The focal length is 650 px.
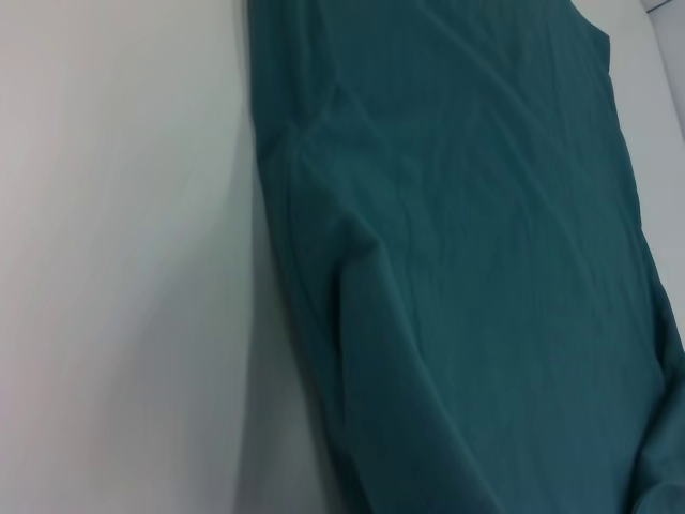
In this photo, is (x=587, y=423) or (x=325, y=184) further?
(x=587, y=423)

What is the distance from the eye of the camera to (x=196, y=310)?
212mm

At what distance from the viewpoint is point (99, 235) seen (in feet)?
0.64

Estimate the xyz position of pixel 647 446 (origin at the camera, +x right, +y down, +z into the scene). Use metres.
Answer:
(0.219, 0.130, 0.462)

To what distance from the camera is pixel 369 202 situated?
0.970 ft

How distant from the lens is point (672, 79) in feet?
3.35

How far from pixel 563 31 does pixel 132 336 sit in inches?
23.12

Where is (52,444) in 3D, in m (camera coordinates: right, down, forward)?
(-0.071, 0.047, 0.166)

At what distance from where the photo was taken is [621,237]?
1.875 ft

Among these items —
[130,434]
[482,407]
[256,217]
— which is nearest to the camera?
[130,434]

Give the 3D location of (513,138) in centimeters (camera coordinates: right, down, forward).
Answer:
(12.4, -8.5, 45.8)

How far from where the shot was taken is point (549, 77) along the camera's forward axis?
1.854 feet

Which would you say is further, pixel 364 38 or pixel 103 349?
pixel 364 38

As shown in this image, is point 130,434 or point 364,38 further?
point 364,38

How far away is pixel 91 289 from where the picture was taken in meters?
0.19

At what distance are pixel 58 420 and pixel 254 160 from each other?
0.12m

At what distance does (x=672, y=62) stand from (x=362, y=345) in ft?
3.29

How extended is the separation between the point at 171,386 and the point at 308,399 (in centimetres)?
5.9

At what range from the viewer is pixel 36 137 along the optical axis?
7.44 inches

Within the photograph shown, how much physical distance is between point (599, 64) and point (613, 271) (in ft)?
0.93

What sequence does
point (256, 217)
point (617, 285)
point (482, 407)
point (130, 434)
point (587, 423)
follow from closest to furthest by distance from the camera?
point (130, 434) → point (256, 217) → point (482, 407) → point (587, 423) → point (617, 285)

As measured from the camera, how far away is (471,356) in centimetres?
32.6

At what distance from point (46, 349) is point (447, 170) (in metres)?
0.25
